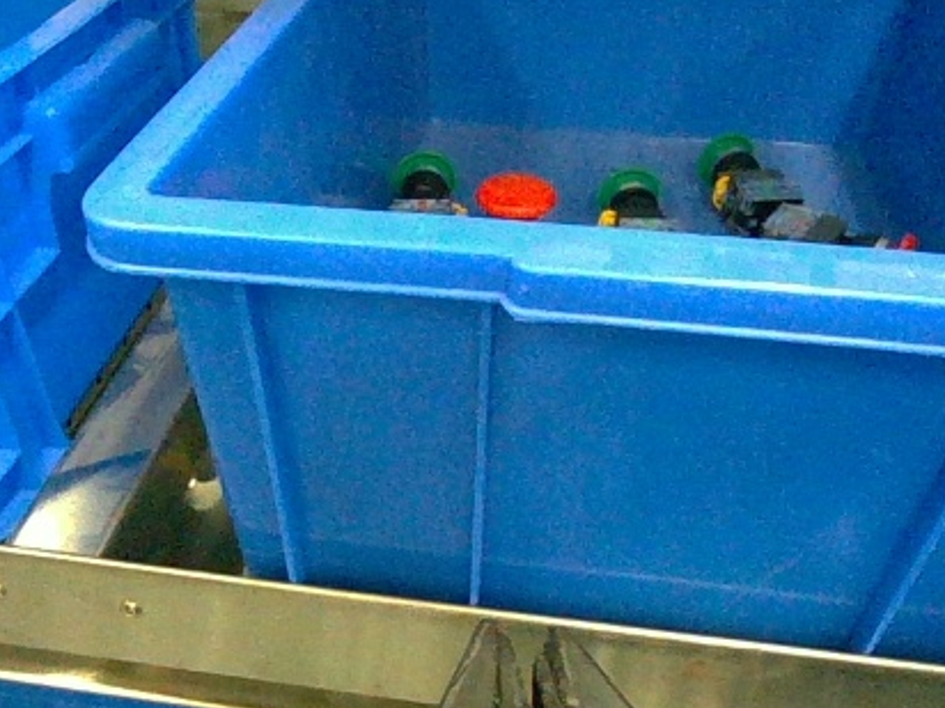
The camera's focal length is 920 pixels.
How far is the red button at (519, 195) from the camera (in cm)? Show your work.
Physical size ≈ 4.7 cm
Opposite edges: (475, 195), (556, 195)
Size in the image = 556 − 475 = 81 px
Distance = focal length × physical size / size in the image = 920 × 4.7 / 81 = 53.4 cm
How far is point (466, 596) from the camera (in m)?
0.332
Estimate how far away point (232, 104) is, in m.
0.311
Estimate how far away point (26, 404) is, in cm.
38.0
